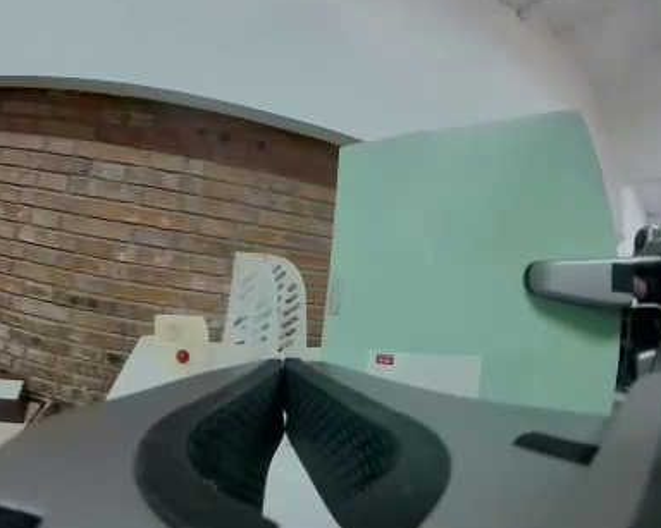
Check whether point (145, 356) lies at a greater depth than point (262, 110). Answer yes or no. Answer: no
When you look at this picture and think about how far things are from the camera, which would you say is nearer, point (300, 152) or point (240, 317)? Answer: point (240, 317)
Please tell me the depth of point (81, 165) as seen from the camera. Answer: 0.514 metres
At what distance from the camera does point (186, 171) appear? Answer: 0.662 metres
How much distance separates the camera from point (105, 131)? Answer: 0.529 metres
